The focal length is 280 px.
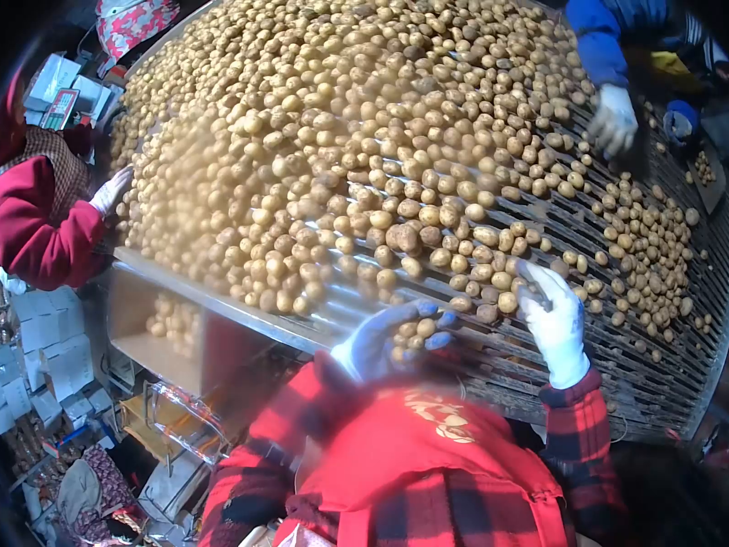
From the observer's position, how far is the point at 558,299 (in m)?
0.27

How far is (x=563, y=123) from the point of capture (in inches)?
15.88

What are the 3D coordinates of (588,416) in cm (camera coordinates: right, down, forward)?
(27.4, 16.6, 22.7)

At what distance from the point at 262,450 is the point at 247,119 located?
1.702 ft

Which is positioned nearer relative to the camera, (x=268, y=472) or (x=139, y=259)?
(x=268, y=472)

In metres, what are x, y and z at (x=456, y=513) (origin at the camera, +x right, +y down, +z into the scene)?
(0.063, 0.166, 0.134)

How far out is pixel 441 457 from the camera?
17.7 centimetres

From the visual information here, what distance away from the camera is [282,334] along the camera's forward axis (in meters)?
0.45

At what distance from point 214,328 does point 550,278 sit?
909mm

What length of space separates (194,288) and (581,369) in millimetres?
666

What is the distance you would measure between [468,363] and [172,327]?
31.63 inches

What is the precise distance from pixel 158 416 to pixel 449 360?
93.9 cm

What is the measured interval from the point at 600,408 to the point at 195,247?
2.386ft

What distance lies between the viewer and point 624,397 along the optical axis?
0.39 metres

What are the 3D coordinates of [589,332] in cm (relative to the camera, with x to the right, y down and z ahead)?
(45.6, 10.6, 42.6)

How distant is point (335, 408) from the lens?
33.0 centimetres

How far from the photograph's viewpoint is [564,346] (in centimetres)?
25.9

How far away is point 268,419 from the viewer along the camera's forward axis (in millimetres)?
319

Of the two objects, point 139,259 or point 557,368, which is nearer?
point 557,368

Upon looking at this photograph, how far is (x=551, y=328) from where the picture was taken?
276 millimetres
